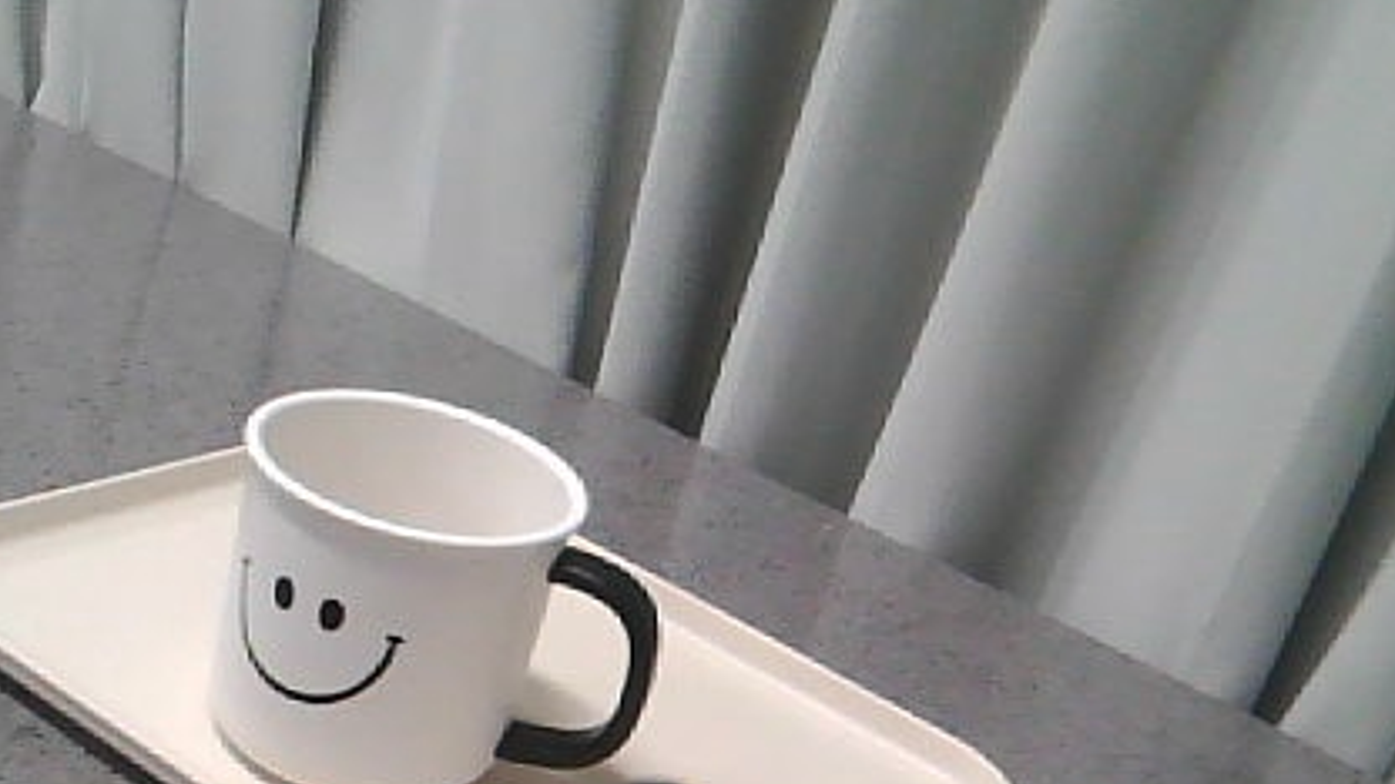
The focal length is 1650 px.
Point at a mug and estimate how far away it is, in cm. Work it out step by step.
Position in the image: (420, 604)
Edge pixels: (229, 577), (655, 633)
Size in pixels = √((655 - 229)² + (633 - 577)²) = 430 px
Physical size ≈ 11.4 cm
Depth = focal length · physical size / size in pixels = 1650 · 11.4 / 430 = 43.7 cm
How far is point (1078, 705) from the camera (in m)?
0.623
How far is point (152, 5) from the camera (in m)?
0.912
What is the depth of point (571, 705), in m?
0.525
